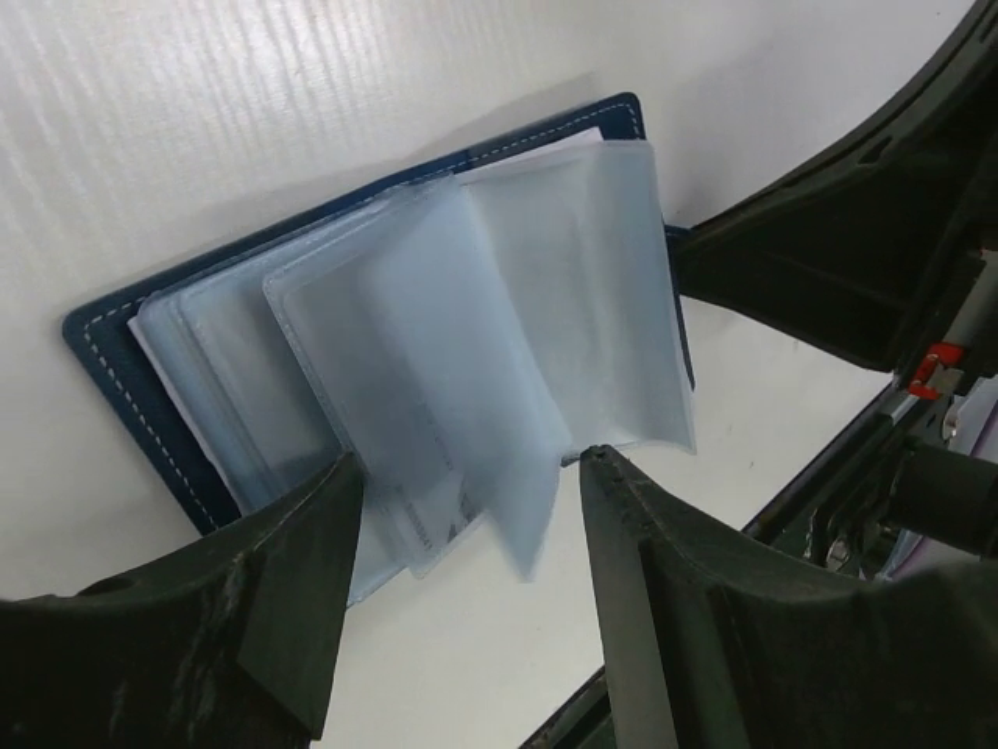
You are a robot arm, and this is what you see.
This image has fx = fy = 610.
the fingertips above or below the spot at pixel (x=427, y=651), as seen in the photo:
Above
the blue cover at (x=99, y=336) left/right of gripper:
Left
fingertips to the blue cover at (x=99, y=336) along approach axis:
0.2 inches
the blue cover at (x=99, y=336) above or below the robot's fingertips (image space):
Above
